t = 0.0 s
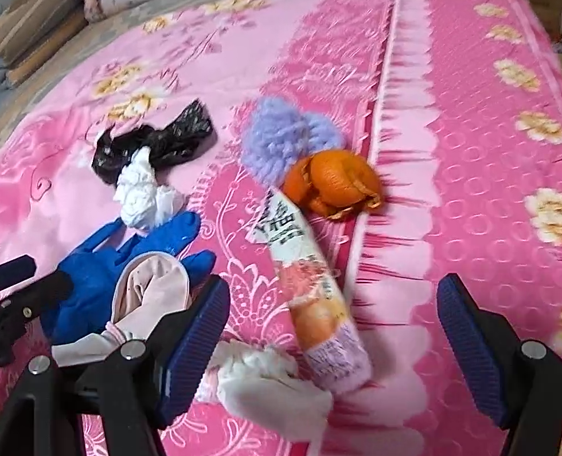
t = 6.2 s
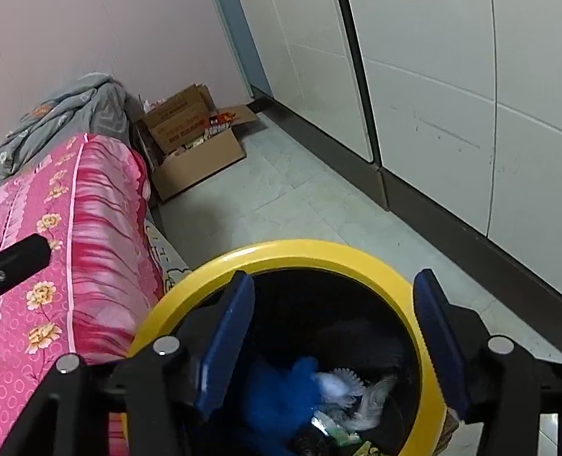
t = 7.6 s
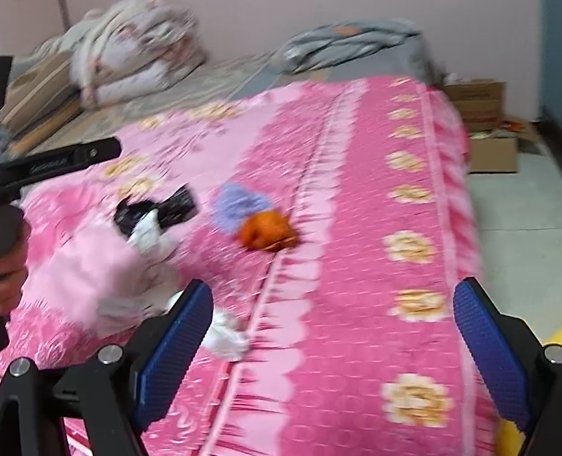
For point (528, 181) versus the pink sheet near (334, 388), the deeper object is point (528, 181).
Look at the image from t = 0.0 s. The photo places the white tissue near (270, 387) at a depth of 5.5 inches.
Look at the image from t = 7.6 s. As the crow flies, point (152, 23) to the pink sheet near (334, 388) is 67.0 inches.
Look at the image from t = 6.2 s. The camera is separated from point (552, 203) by 16.6 inches.
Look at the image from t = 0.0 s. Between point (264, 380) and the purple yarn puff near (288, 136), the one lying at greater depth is the purple yarn puff near (288, 136).
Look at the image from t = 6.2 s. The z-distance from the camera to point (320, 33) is 31.3 inches.
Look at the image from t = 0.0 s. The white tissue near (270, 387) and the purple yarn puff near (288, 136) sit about 6.1 inches from each other.
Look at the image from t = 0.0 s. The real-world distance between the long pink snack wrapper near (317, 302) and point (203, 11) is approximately 27.2 inches.
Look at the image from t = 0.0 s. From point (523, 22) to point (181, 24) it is 23.9 inches.
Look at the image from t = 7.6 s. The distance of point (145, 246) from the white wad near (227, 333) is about 7.5 inches.
